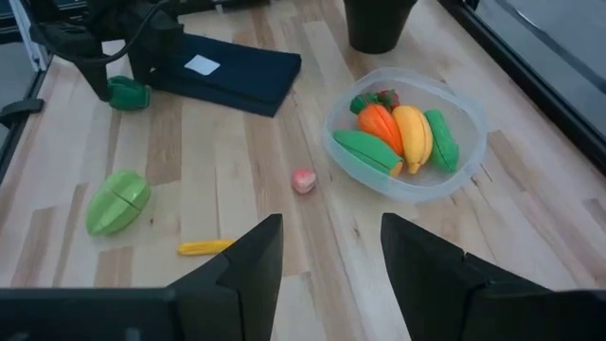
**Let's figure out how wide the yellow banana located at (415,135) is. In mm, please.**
34

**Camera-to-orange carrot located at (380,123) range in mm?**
365

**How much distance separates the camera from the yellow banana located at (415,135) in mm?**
354

